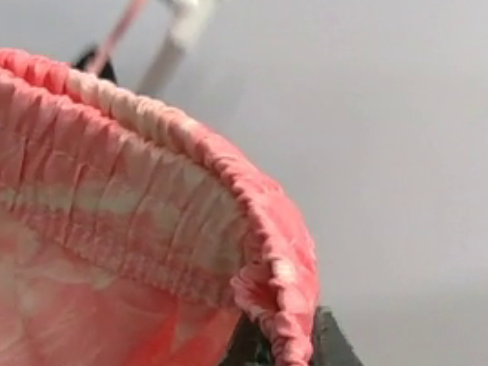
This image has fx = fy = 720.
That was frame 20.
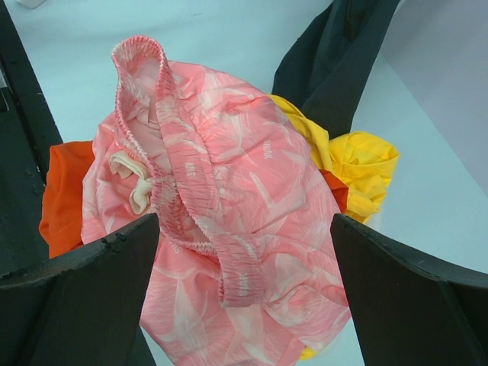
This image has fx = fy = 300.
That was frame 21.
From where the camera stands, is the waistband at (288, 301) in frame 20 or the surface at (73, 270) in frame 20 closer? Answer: The waistband at (288, 301) in frame 20
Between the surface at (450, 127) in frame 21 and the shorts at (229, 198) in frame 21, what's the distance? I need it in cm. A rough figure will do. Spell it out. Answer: Fifty-nine centimetres
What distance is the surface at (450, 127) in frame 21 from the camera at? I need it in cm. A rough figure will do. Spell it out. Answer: Sixty-four centimetres
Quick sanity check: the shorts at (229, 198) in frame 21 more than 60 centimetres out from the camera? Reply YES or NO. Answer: NO
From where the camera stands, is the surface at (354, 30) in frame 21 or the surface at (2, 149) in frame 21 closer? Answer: The surface at (354, 30) in frame 21
